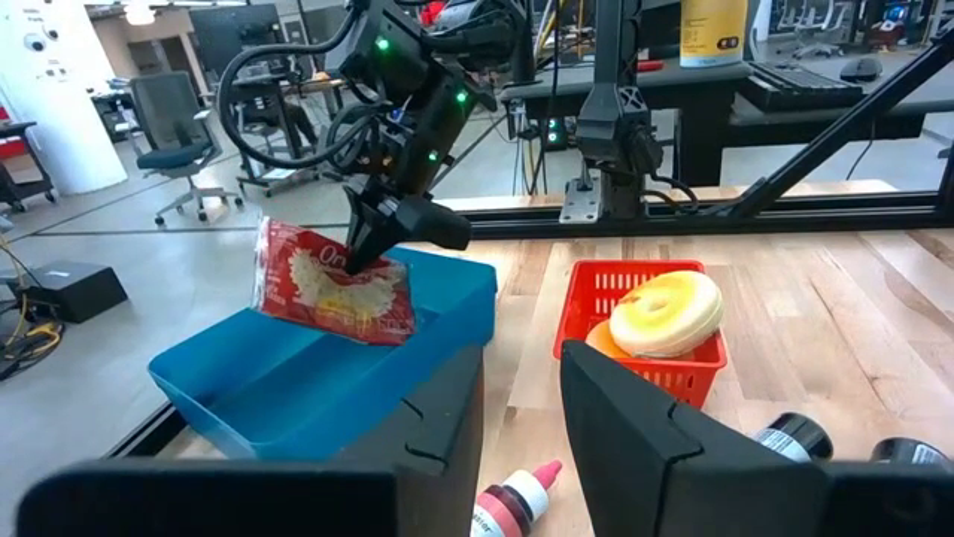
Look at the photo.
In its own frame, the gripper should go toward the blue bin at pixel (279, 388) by 19.7 cm to the left and 19.6 cm down.
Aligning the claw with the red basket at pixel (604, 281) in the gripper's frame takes 10.5 cm to the right and 10.8 cm down.
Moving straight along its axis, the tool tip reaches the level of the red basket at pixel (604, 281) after 33.3 cm.
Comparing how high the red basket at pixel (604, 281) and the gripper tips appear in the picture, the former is higher.
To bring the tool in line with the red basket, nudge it right.
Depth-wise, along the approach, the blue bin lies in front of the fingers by 28.3 cm.
